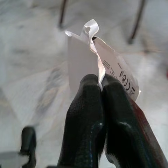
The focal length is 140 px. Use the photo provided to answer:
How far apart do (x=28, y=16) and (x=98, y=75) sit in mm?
986

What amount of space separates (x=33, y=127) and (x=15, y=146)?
0.13m

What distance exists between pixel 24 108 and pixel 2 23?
0.58 m

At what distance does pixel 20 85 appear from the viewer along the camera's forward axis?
795 millimetres

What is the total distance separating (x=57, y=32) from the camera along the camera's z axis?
2.831 ft

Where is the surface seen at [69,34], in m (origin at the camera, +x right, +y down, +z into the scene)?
(-0.014, -0.045, 0.130)

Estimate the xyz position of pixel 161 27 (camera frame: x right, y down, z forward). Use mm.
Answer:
(465, -341, 885)

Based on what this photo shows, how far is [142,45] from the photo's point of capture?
2.817 feet

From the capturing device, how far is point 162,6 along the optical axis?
0.91 meters

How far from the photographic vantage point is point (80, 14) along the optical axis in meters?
0.89

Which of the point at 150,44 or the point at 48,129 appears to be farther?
the point at 150,44

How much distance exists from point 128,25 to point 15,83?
752mm

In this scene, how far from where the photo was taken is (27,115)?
2.422ft

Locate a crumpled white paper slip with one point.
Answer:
[99, 59]

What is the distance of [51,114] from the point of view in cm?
73.2

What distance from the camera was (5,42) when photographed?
0.86 m

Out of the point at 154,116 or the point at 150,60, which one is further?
the point at 150,60

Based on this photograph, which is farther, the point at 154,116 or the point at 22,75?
the point at 22,75
